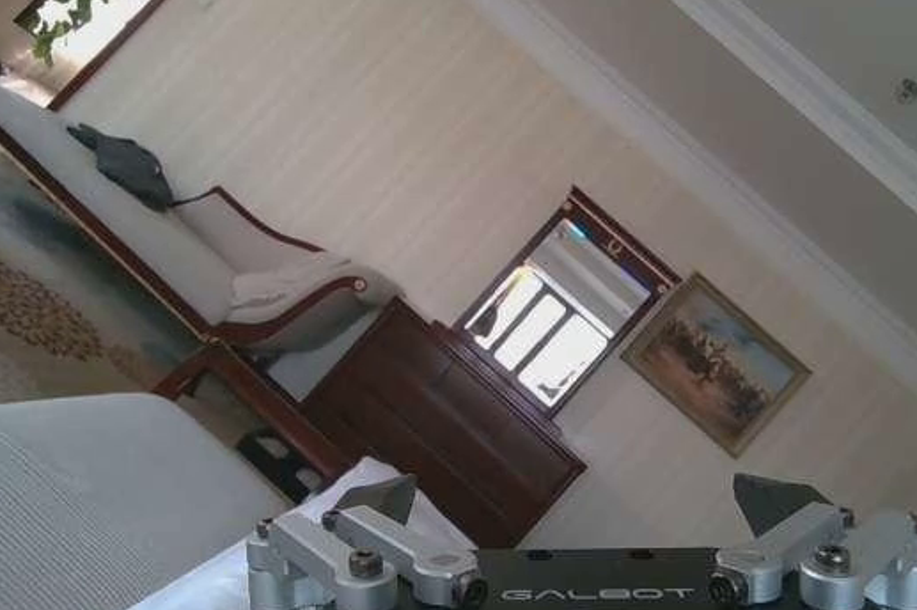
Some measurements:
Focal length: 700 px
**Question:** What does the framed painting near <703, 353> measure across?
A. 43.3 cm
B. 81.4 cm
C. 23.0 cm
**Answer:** B.

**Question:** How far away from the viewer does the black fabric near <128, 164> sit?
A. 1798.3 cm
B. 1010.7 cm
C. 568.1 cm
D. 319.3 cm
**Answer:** D.

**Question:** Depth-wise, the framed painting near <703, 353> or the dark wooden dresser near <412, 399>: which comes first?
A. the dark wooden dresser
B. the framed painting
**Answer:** A.

